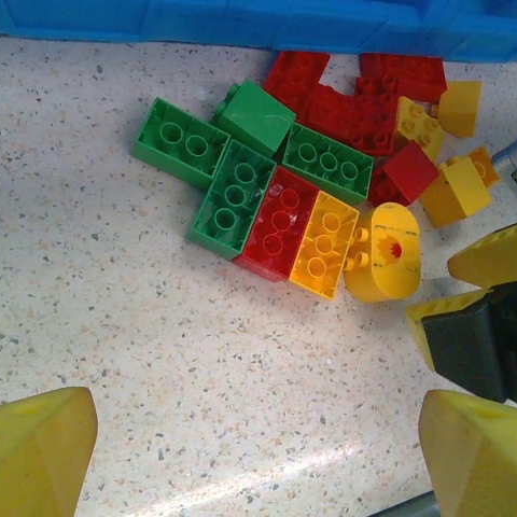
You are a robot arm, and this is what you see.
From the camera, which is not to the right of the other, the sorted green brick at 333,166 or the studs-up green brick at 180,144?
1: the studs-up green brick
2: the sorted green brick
1
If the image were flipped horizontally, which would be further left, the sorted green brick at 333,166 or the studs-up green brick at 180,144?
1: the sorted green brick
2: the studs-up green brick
1
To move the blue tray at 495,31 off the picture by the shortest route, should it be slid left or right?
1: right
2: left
1
